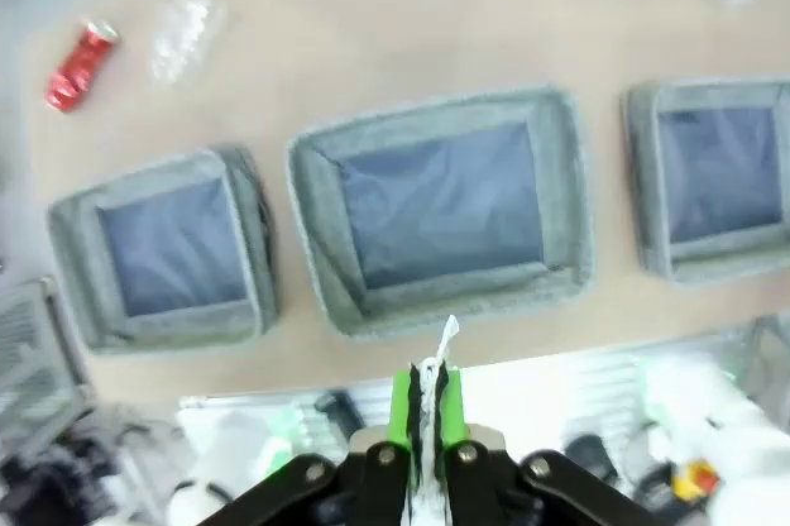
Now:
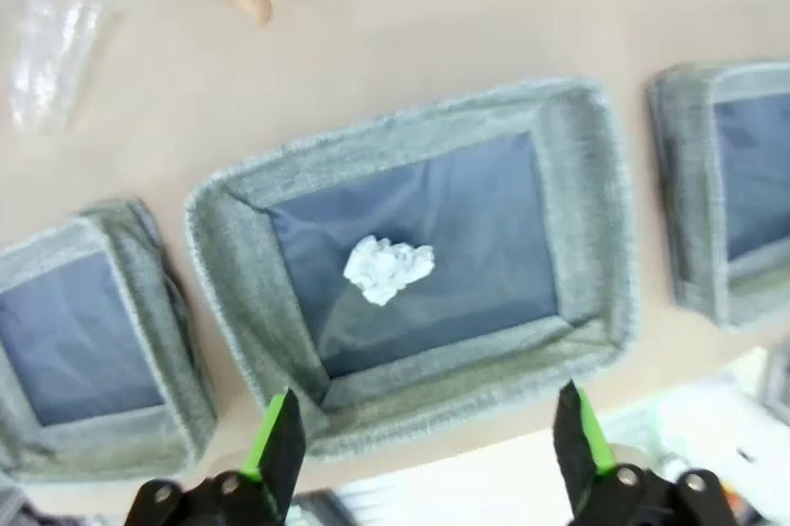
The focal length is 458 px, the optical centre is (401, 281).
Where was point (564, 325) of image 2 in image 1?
[544, 268]
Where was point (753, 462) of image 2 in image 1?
[720, 429]
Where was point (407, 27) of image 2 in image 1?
[445, 44]
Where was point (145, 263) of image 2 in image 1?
[248, 190]
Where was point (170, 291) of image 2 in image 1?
[261, 212]
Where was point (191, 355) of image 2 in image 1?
[269, 261]
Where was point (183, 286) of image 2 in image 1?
[271, 209]
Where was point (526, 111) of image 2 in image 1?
[524, 108]
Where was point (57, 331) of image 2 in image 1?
[161, 240]
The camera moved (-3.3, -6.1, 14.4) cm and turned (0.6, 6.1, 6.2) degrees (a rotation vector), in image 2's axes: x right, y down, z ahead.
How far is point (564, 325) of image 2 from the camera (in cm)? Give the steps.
Match in image 1: (544, 268)
Lens distortion: small
With the camera's turn undone = (544, 268) rotated by (-0.6, -6.1, -6.2) degrees = (490, 261)
Parallax in x = 490 − 564 = -74 px
Pixels from centre = 490 − 401 = 89 px
Depth = (focal length × move right − pixels from centre × move ahead) ÷ parallax = (458 × (-3.3) − 89 × 14.4) ÷ (-74) = (-1511.4 − 1281.6) ÷ (-74) = -2793 ÷ (-74) = 37.7 cm
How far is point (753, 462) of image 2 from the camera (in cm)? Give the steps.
Match in image 1: (720, 429)
Lens distortion: too large to triangulate
Estimated depth ≈ 43.4 cm
